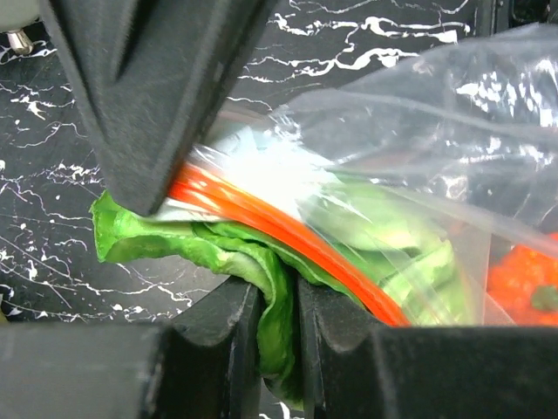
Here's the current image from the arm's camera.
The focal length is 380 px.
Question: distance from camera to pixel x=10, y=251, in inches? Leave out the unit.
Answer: 16.0

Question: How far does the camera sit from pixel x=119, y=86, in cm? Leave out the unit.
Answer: 9.9

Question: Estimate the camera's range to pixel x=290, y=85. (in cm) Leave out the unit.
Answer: 39.2

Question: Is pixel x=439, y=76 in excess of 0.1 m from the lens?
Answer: yes

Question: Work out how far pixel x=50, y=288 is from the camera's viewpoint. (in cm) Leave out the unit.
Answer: 38.3

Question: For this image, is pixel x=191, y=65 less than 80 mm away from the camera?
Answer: no

